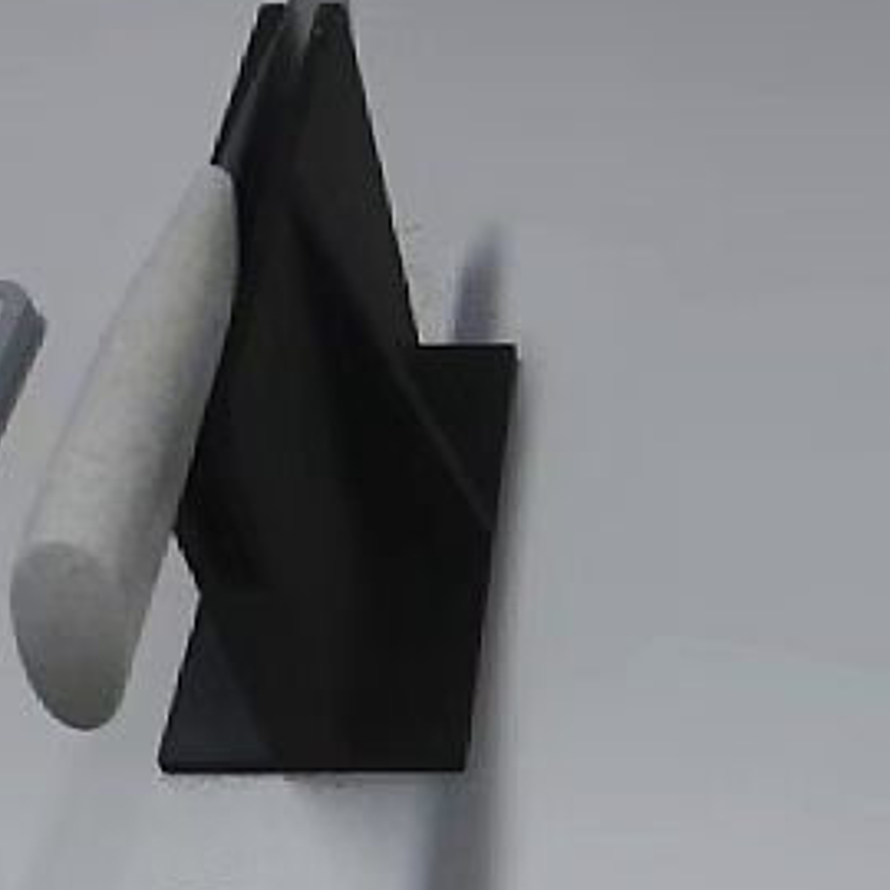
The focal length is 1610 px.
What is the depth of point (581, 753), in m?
0.410
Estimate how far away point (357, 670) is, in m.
0.419
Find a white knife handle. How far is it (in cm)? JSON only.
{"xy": [120, 469], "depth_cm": 27.3}
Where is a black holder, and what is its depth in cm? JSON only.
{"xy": [344, 479], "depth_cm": 40.8}
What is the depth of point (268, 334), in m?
0.347
